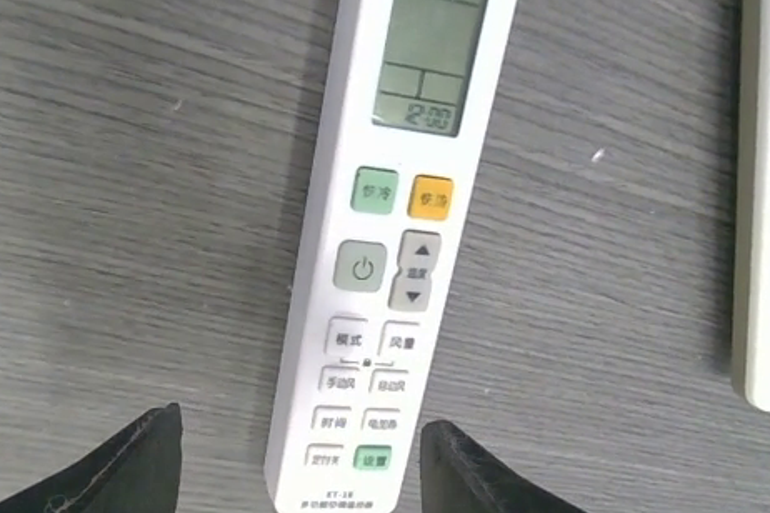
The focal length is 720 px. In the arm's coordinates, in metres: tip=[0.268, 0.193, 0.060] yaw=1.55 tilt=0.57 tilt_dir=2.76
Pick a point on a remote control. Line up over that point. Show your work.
Remote control: at (402, 230)
Going straight down, the gripper lands at: (260, 348)
Gap right in the image ≈ 0.031 m
Gap up in the image ≈ 0.035 m
Image right, in the arm's axes = (cos(yaw), sin(yaw)) = (cos(1.55), sin(1.55)) = (0.021, 1.000)
Image up, in the arm's axes = (-sin(yaw), cos(yaw)) = (-1.000, 0.021)
Move = gap right * image right + gap up * image up = 0.031 * (0.021, 1.000) + 0.035 * (-1.000, 0.021) = (-0.034, 0.032) m
New position = tip + move = (0.268, 0.193) + (-0.034, 0.032) = (0.234, 0.225) m
Distance to move = sqrt((-0.034)^2 + 0.032^2) = 0.047 m
Lined up to begin with (within 0.02 m)? 0.047 >= 0.02, so no
